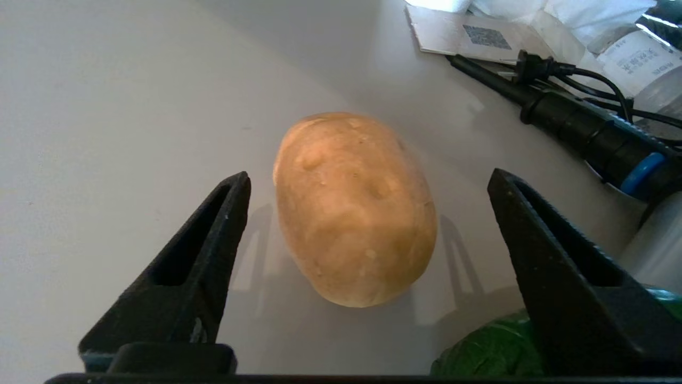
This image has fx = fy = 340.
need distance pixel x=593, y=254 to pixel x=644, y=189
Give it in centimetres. 23.0 centimetres
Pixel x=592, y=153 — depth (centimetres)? 28.8 centimetres
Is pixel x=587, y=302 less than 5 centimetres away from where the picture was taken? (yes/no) no
